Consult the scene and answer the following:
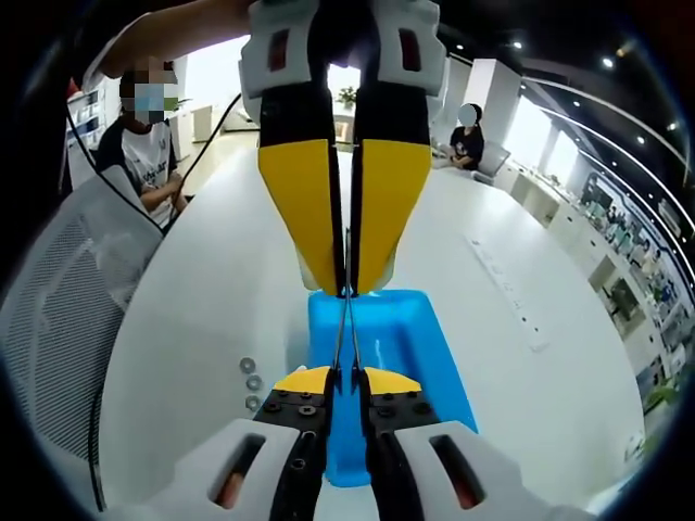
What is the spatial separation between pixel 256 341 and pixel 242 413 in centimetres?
7.8

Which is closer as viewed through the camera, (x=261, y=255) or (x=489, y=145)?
(x=261, y=255)

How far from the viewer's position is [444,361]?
183mm

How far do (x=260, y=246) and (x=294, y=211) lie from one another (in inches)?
11.11

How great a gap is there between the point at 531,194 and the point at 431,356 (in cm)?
318.1

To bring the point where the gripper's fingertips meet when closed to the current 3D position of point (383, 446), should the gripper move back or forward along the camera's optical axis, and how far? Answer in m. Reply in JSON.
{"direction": "back", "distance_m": 0.073}

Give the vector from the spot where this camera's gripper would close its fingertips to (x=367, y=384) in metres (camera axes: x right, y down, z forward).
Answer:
(0.003, -0.013, -0.040)

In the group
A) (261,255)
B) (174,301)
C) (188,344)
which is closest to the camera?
(188,344)

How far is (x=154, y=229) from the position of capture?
0.272m

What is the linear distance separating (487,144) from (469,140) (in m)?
0.230

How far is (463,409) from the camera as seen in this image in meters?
0.146

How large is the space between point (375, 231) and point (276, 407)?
6.7cm

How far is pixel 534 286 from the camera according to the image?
0.378m

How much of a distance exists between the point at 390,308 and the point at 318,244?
7.33 inches

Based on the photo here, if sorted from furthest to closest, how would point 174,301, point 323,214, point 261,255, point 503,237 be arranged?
point 503,237 → point 261,255 → point 174,301 → point 323,214

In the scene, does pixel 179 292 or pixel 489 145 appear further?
pixel 489 145

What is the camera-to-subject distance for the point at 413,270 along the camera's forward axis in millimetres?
339

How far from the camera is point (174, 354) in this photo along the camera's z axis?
0.174 m

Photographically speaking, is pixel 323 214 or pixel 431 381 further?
pixel 431 381

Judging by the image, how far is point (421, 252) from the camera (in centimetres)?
37.7

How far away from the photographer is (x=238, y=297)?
0.811 feet

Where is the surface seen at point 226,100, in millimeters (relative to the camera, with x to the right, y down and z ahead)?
(-2242, -2995, 2906)

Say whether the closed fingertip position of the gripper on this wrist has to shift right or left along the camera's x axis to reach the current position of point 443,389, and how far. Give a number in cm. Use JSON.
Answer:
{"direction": "right", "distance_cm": 8.1}

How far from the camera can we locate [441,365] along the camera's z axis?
0.608 ft

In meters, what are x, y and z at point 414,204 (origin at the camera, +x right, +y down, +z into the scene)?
(0.018, -0.017, 0.063)

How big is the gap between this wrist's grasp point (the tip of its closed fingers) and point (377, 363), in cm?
10.4

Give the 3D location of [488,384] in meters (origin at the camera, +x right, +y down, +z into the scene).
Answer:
(0.166, 0.143, 0.212)
